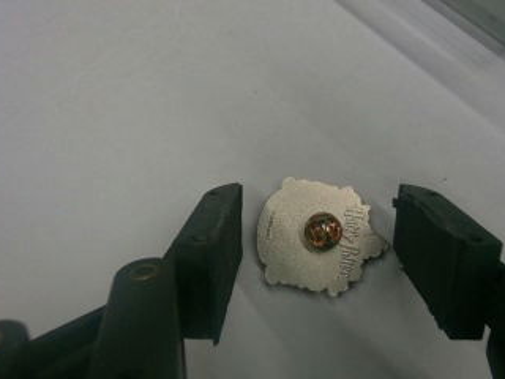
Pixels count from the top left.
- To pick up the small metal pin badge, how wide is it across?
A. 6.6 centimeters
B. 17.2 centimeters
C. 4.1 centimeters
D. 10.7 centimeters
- C. 4.1 centimeters
